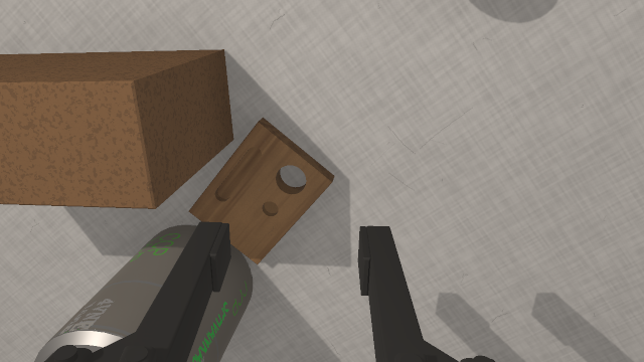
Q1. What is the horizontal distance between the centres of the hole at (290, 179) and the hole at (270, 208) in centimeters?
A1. 2 centimetres.

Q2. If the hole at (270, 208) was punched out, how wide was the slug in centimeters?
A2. 1 centimetre.

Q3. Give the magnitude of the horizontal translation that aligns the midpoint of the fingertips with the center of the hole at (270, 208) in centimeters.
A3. 5 centimetres.

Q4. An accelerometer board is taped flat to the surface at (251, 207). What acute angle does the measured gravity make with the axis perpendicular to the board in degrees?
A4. 0°.

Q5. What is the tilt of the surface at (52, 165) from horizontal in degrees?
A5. 0°.

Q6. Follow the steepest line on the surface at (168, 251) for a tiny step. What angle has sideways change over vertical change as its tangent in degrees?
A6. 0°.

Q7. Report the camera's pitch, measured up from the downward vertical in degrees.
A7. 23°.

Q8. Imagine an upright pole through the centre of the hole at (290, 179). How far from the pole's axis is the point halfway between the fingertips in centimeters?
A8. 3 centimetres.

